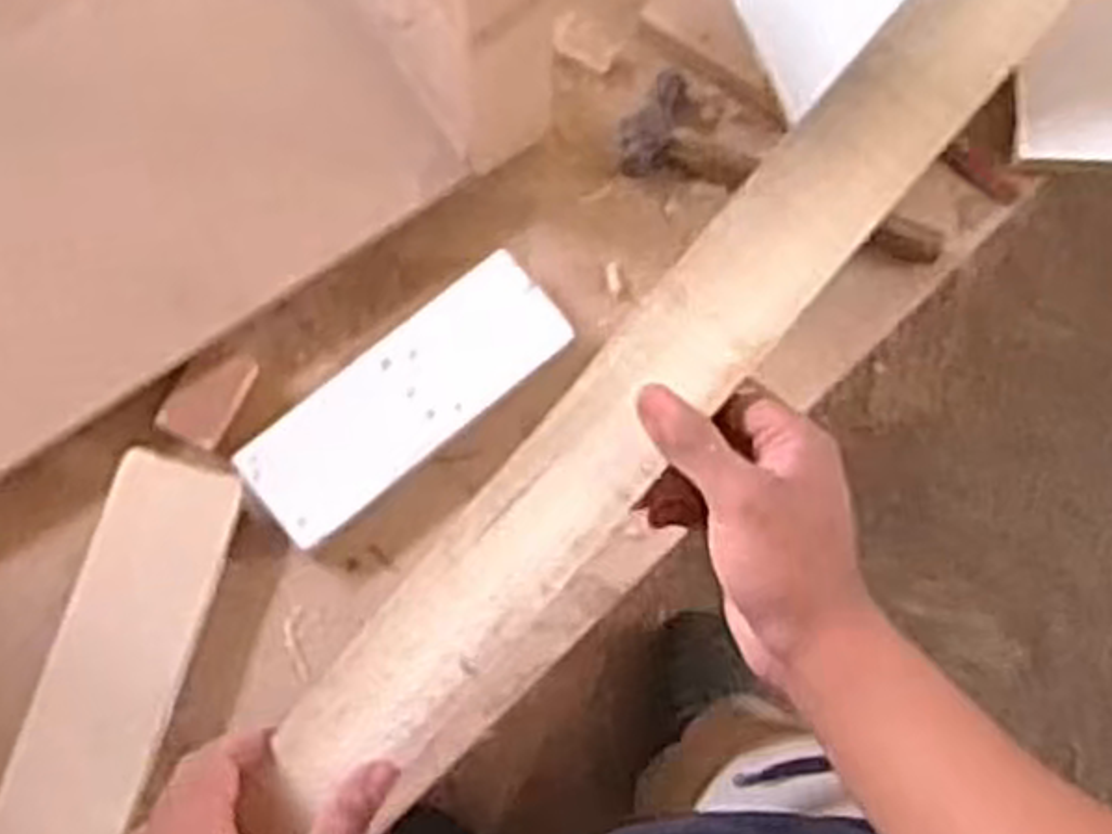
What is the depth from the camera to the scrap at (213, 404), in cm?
76.2
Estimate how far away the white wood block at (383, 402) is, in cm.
76.4
